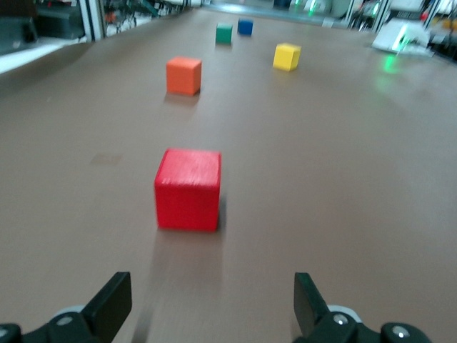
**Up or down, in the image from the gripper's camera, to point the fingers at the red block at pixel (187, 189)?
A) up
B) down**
A) up

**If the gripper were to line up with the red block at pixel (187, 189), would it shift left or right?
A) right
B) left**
B) left

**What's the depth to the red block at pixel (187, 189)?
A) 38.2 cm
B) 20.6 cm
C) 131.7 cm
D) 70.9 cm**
B) 20.6 cm

